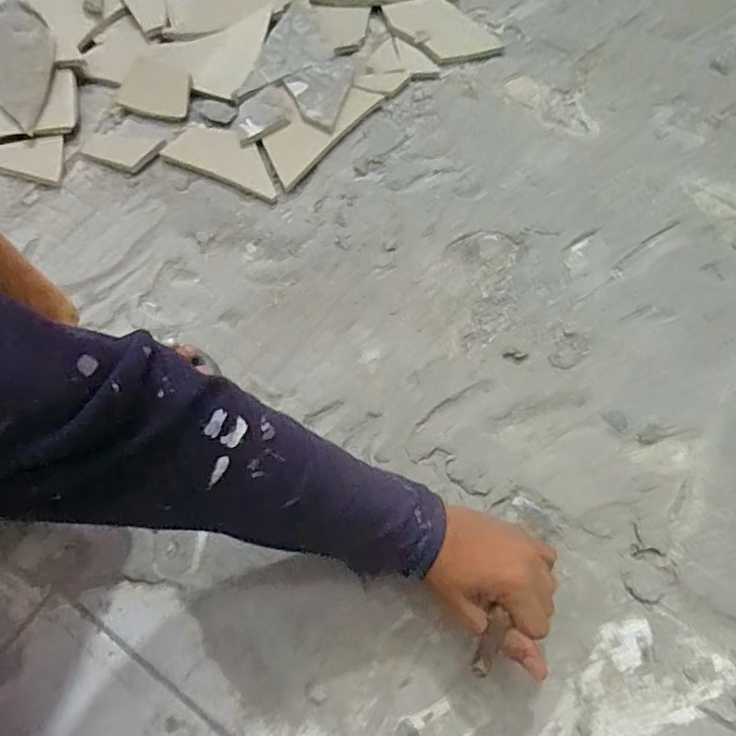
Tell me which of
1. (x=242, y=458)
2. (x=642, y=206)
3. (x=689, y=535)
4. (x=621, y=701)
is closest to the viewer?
(x=242, y=458)

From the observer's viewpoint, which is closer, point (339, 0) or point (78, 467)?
point (78, 467)

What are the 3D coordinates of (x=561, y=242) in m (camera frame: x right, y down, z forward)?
(0.230, -0.149, 0.660)

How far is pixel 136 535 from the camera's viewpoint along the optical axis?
51.7 centimetres

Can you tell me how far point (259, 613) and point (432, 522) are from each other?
0.618 ft

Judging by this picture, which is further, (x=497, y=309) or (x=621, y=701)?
(x=497, y=309)

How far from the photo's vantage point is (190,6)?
788 millimetres

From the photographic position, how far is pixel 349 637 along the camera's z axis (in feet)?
1.60

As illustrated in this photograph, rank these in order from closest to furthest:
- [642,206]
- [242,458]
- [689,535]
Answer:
[242,458]
[689,535]
[642,206]

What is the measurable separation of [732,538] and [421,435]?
1.007ft

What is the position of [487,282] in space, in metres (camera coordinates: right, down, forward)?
(0.136, -0.097, 0.633)

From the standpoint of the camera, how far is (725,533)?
520mm

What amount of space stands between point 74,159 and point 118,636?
1.838ft

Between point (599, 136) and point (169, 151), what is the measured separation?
0.55m

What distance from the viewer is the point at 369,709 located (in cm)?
46.8

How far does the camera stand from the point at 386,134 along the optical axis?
2.379ft

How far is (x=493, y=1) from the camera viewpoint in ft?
2.76

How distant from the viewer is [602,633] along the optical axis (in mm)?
492

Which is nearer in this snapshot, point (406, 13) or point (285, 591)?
point (285, 591)

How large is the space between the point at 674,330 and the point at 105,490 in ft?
1.90

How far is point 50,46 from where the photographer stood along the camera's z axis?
729 millimetres

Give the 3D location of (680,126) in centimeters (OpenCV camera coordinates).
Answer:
(41.8, -32.3, 74.2)

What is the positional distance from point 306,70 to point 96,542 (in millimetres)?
623
